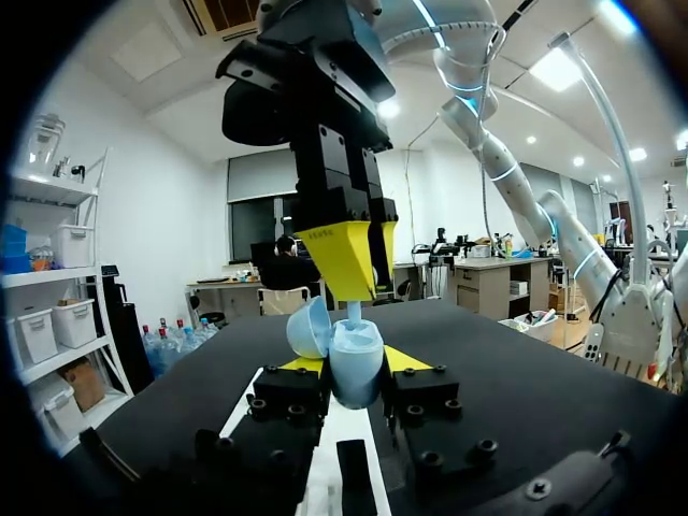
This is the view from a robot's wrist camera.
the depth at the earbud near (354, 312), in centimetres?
approximately 11.0 cm

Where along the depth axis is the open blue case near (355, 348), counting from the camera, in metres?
approximately 0.094 m

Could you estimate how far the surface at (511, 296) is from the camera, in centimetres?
approximately 172.3 cm

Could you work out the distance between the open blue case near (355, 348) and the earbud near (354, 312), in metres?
approximately 0.021 m

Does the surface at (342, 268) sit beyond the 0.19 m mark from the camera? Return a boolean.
false

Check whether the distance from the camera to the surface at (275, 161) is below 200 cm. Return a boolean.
false

